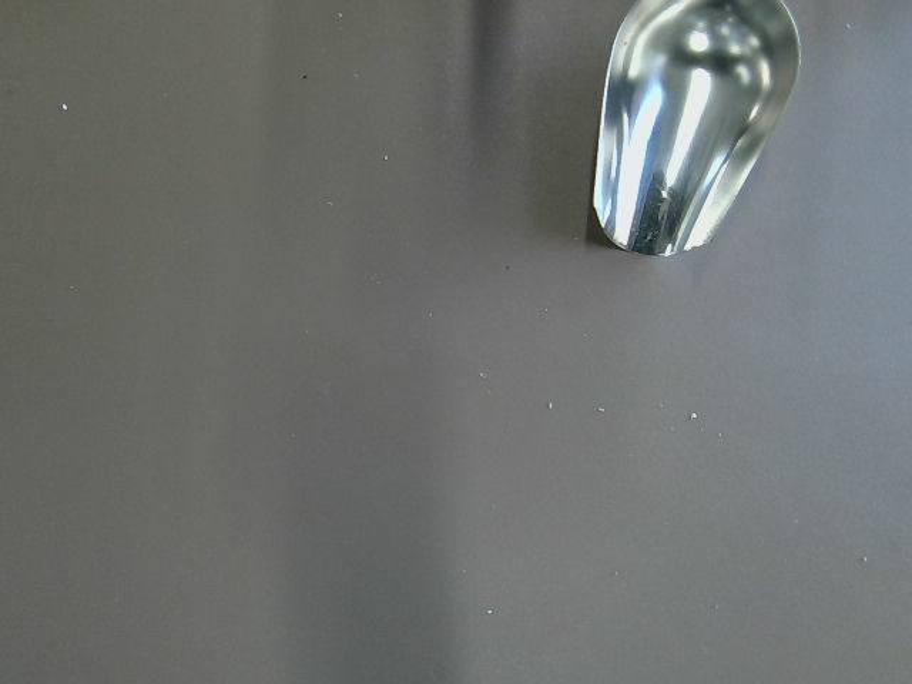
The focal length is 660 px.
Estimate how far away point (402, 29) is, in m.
0.396
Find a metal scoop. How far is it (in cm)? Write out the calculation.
Location: (694, 121)
Edge pixels: (600, 114), (768, 134)
Apparent span = sqrt((768 - 600)^2 + (134 - 114)^2) = 169 px
Real span: about 9.2 cm
Depth = focal length * real span / apparent span = 660 * 9.2 / 169 = 35.9 cm
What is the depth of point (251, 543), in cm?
38.0
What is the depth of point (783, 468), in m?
0.370
